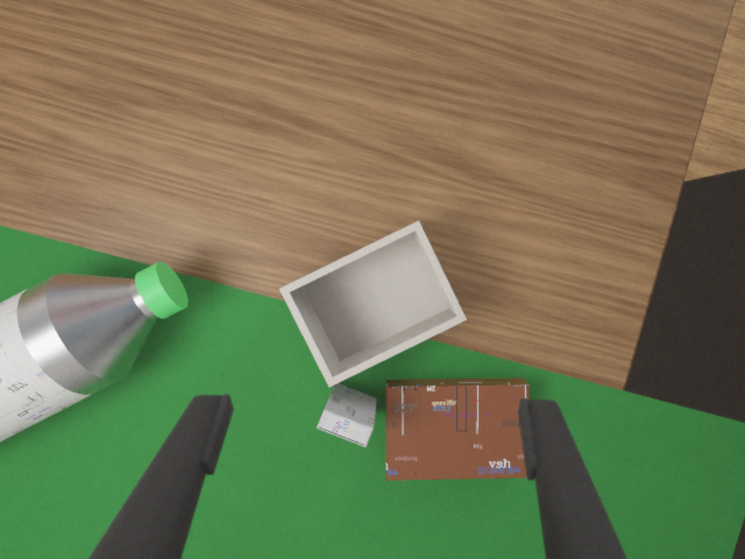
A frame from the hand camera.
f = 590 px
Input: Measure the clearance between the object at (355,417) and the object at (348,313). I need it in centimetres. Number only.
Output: 0.9
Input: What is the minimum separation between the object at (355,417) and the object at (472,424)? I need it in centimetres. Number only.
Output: 0.6
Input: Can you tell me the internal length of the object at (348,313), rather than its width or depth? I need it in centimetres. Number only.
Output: 7.8
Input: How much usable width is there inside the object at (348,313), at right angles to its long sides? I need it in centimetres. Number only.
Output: 5.3
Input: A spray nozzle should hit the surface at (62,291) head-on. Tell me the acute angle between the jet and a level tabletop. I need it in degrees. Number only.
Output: 37
